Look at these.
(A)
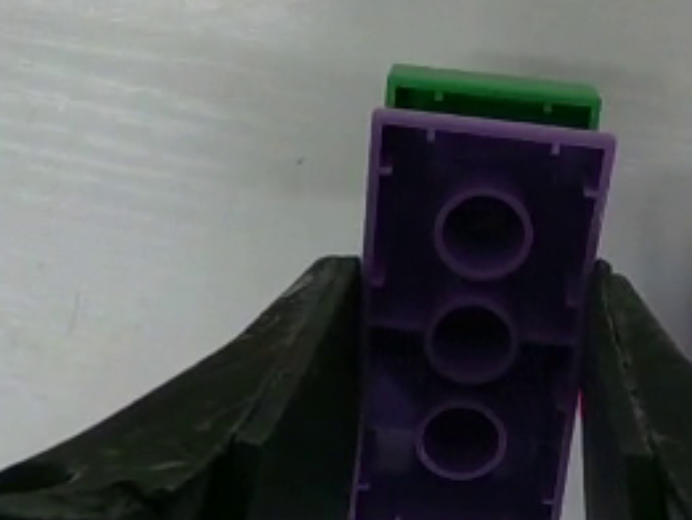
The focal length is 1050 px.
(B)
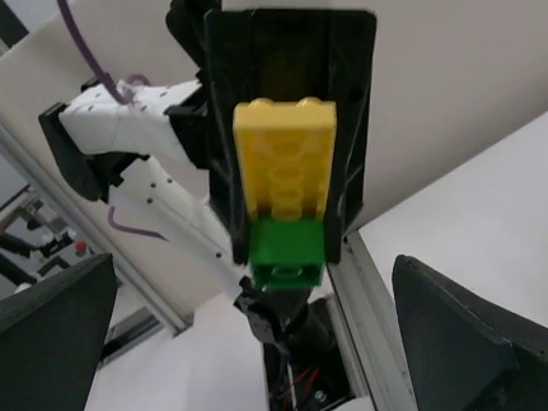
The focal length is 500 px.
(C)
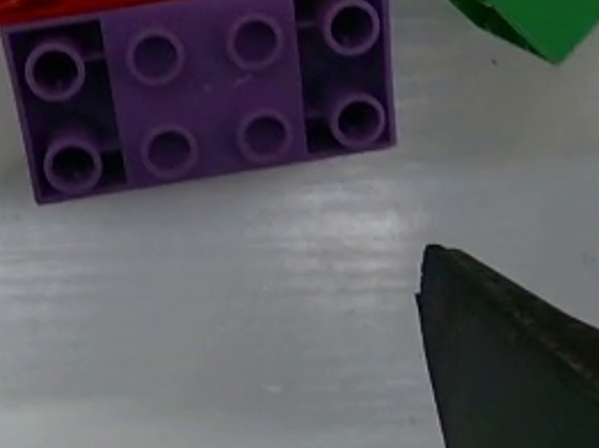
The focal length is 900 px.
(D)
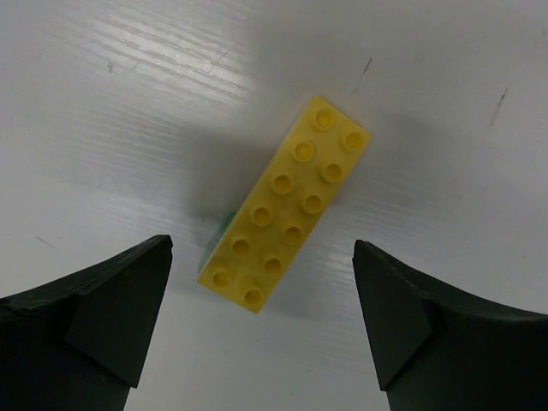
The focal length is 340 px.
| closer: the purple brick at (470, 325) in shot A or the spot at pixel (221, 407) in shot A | the spot at pixel (221, 407) in shot A |
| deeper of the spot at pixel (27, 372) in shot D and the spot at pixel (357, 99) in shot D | the spot at pixel (357, 99) in shot D |
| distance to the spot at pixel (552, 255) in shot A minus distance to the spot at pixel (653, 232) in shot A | -8.4 centimetres |
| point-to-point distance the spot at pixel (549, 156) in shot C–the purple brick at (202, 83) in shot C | 8.0 centimetres |
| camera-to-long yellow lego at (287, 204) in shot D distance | 14.7 centimetres |
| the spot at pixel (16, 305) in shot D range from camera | 7.2 centimetres |
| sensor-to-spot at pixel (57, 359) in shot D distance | 7.3 centimetres |
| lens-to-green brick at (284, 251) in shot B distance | 19.5 centimetres |
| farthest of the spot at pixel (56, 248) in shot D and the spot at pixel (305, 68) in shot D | the spot at pixel (56, 248) in shot D |
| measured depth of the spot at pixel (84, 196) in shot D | 17.2 centimetres |
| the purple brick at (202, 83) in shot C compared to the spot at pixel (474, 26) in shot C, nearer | the purple brick at (202, 83) in shot C |
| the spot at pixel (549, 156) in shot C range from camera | 18.8 centimetres |
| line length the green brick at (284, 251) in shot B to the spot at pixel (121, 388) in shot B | 81.1 centimetres |
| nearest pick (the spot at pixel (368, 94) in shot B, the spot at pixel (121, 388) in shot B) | the spot at pixel (368, 94) in shot B |
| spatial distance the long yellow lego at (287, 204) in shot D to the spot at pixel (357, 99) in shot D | 5.9 centimetres |
